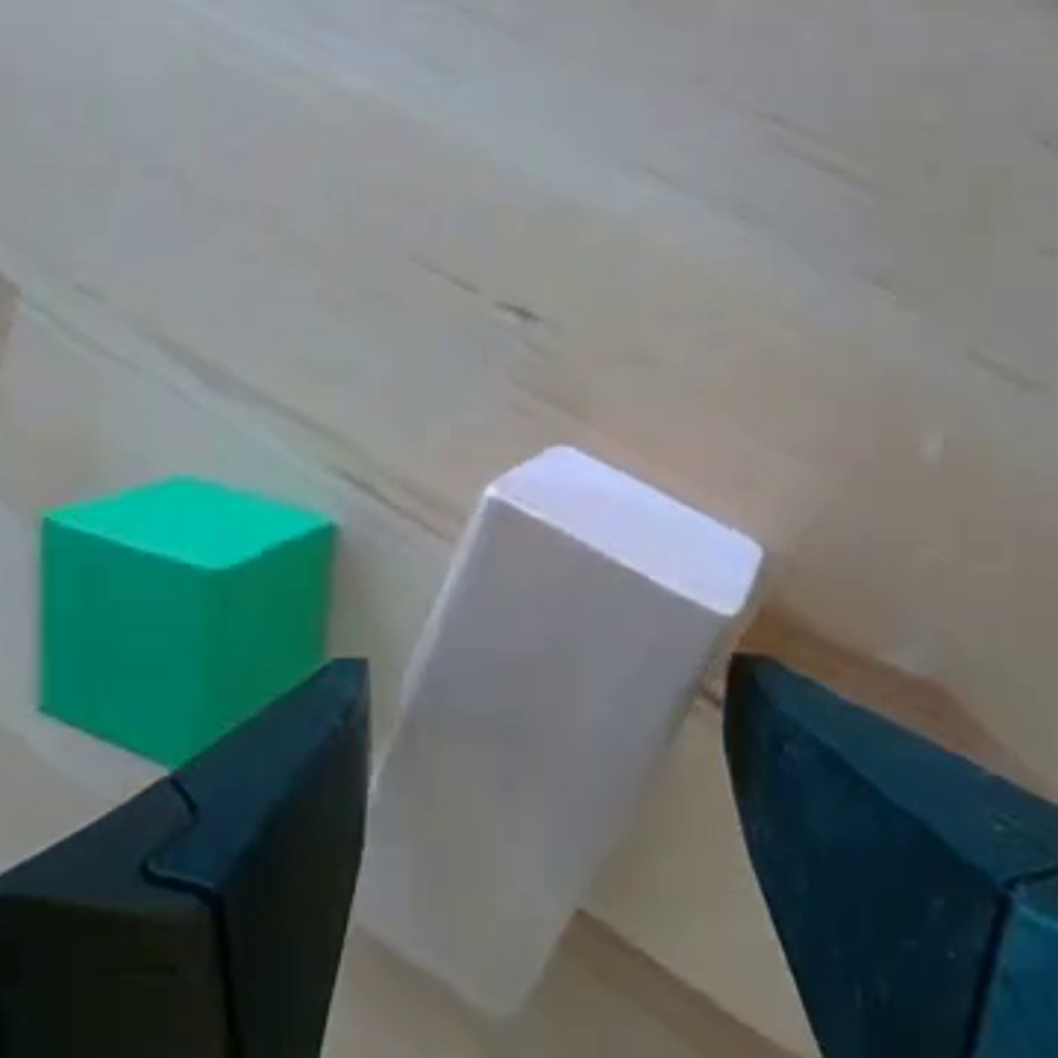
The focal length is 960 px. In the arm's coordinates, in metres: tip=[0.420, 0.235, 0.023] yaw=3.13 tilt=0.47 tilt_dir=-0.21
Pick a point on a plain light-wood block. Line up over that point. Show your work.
Plain light-wood block: at (603, 577)
Spot straight below the gripper: (562, 692)
Gap right in the image ≈ 0.006 m
Gap up in the image ≈ 0.016 m
Image right, in the arm's axes = (cos(yaw), sin(yaw)) = (cos(3.13), sin(3.13)) = (-1.000, 0.012)
Image up, in the arm's axes = (-sin(yaw), cos(yaw)) = (-0.012, -1.000)
Move = gap right × image right + gap up × image up = 0.006 × (-1.000, 0.012) + 0.016 × (-0.012, -1.000) = (-0.006, -0.016) m
Goal = tip + move = (0.420, 0.235) + (-0.006, -0.016) = (0.414, 0.219) m
Length of the move = √((-0.006)² + (-0.016)²) = 0.017 m
Already lined up (within 0.02 m)? 0.017 < 0.02, so yes
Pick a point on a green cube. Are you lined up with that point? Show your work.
Green cube: at (186, 562)
Spot straight below the gripper: (562, 692)
Gap right in the image ≈ -0.048 m
Gap up in the image ≈ 0.010 m
Image right, in the arm's axes = (cos(yaw), sin(yaw)) = (cos(3.13), sin(3.13)) = (-1.000, 0.012)
Image up, in the arm's axes = (-sin(yaw), cos(yaw)) = (-0.012, -1.000)
Move = gap right × image right + gap up × image up = -0.048 × (-1.000, 0.012) + 0.010 × (-0.012, -1.000) = (0.048, -0.011) m
Goal = tip + move = (0.420, 0.235) + (0.048, -0.011) = (0.468, 0.224) m
Length of the move = √(0.048² + (-0.011)²) = 0.049 m
Lined up (within 0.02 m)? 0.049 ≥ 0.02, so no
